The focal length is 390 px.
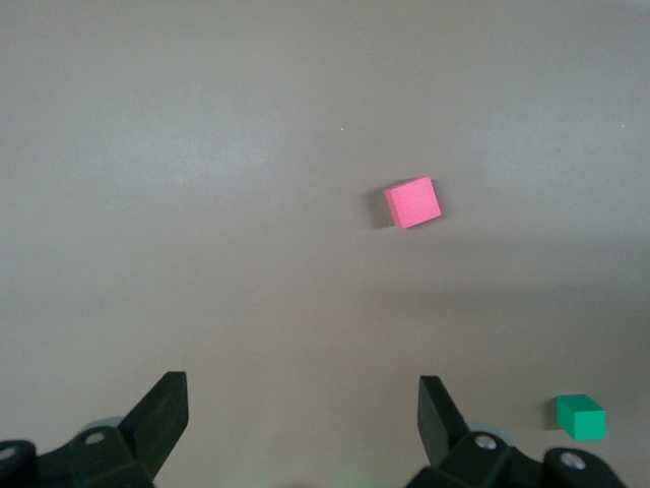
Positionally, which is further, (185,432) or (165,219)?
(185,432)

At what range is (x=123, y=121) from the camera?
600mm

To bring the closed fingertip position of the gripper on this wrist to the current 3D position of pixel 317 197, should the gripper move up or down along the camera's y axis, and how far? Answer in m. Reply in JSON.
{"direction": "up", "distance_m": 0.141}

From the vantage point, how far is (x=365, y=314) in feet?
2.113

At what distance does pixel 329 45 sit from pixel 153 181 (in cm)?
34.0

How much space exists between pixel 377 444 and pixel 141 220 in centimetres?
54.4

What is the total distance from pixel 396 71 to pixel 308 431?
60.2cm

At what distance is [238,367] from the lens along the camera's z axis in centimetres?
65.7

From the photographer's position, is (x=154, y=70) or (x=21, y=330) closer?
(x=154, y=70)

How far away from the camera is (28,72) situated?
23.23 inches

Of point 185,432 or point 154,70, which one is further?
point 185,432

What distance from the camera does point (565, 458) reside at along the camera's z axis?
9.6 cm

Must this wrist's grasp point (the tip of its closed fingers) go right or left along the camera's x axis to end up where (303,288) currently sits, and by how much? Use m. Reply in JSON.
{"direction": "left", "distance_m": 0.030}

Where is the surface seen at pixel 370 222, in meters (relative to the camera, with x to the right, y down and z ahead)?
(0.066, -0.041, 0.623)

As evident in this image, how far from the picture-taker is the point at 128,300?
25.21 inches

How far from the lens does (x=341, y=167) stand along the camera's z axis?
24.05 inches

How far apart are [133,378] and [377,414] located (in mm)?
417

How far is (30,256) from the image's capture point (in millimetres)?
630

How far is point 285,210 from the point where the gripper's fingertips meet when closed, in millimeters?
475

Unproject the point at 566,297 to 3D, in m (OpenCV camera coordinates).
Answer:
(0.390, 0.080, 0.640)

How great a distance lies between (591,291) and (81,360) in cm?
85.3

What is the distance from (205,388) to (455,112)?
1.977 ft

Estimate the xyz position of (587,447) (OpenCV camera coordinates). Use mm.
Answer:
(451, 347, 679)

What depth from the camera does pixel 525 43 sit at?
0.585m

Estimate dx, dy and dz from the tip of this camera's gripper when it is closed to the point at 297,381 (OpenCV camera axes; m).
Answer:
(-0.042, 0.162, 0.496)
